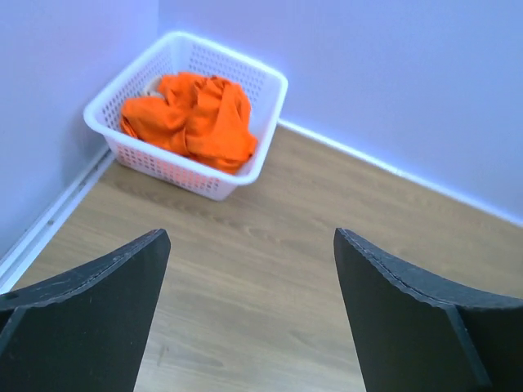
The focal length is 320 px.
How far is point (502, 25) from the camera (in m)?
0.533
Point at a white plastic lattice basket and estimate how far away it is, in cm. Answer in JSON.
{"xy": [178, 52], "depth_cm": 66.0}
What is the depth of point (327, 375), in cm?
43.1
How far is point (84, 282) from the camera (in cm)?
8.5
